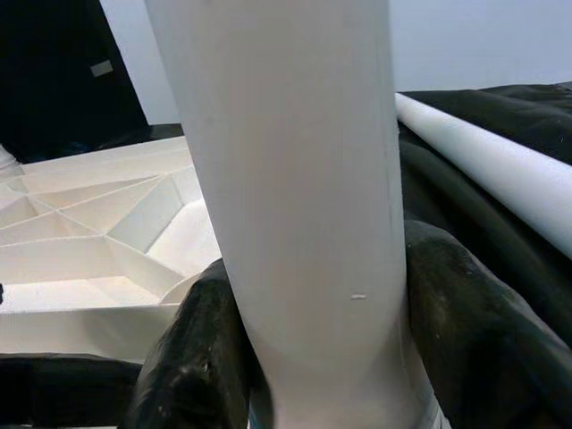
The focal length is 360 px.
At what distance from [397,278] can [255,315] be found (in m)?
0.03

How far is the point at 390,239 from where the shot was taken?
0.206 ft

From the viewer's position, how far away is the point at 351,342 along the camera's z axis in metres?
0.07

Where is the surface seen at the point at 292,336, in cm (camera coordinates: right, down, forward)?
(0.1, 2.3, 6.5)

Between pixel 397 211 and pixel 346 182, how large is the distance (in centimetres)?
1.4

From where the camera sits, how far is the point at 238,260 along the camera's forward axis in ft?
0.21

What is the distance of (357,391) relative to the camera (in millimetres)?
69

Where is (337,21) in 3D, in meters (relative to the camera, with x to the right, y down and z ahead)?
(0.007, -0.027, 0.051)

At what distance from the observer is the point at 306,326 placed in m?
0.06

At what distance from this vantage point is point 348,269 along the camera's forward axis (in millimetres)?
60

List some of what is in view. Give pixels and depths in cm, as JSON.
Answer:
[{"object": "leg", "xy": [304, 206], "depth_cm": 5.6}]

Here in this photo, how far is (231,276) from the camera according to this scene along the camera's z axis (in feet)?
0.22

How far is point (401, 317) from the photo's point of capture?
0.226ft

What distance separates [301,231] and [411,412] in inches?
1.90

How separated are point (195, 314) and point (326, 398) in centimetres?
3.1
